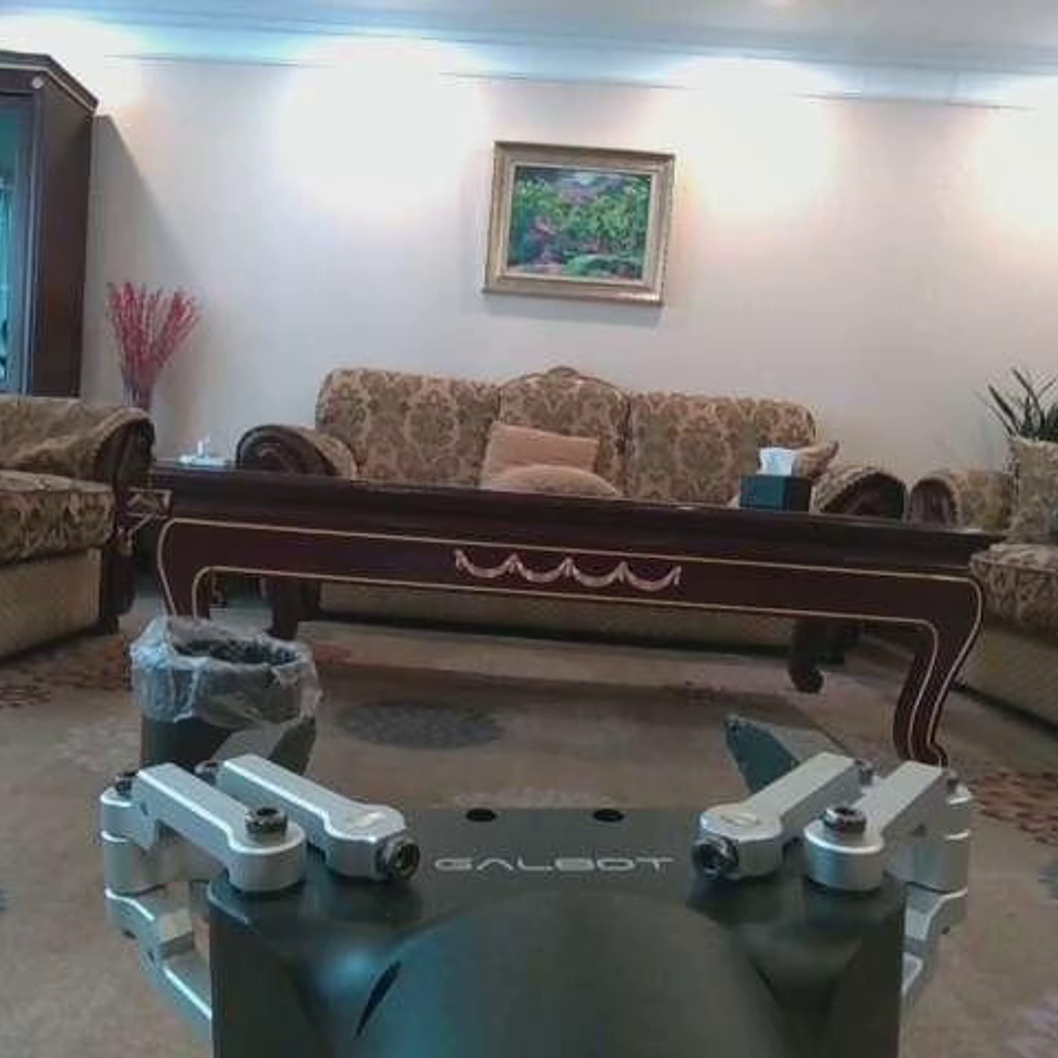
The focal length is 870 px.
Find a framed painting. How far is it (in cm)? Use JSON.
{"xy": [583, 214], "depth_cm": 380.0}
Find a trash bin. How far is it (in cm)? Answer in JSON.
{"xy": [214, 684], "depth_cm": 111.9}
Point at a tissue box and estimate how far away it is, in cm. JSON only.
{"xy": [763, 490], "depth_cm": 204.5}
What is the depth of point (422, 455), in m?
3.548
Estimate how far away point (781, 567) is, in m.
1.734
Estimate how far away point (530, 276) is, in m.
3.831
